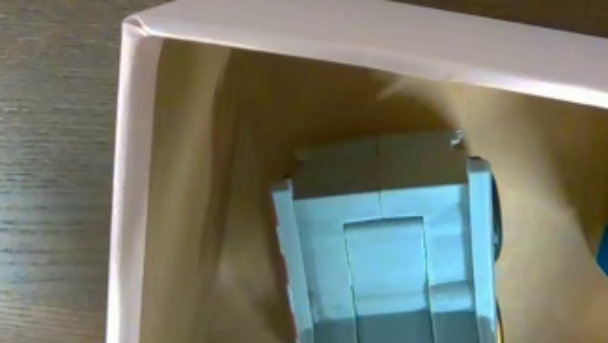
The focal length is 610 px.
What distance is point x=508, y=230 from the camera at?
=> 0.201 m
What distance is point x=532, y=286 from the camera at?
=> 0.207 m
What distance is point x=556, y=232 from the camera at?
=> 0.200 m
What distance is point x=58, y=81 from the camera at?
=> 0.196 m
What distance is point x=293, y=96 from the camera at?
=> 0.190 m
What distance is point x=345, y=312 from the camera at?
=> 0.144 m
